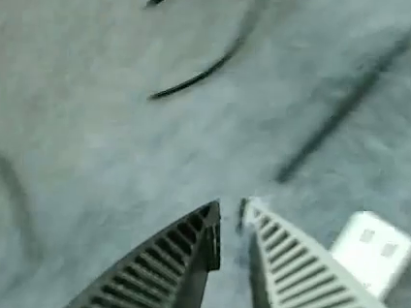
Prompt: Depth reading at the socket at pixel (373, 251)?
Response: ~7.7 in

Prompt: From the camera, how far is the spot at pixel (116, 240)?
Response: ~10.3 in

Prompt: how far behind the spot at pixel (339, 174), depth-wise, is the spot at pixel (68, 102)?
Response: ~2.6 in

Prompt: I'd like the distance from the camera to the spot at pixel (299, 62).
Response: ~9.6 in

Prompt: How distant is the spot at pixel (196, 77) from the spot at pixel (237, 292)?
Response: ~5.0 in

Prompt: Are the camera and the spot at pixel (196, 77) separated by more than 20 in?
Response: Nope

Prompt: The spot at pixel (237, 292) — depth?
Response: ~9.2 in

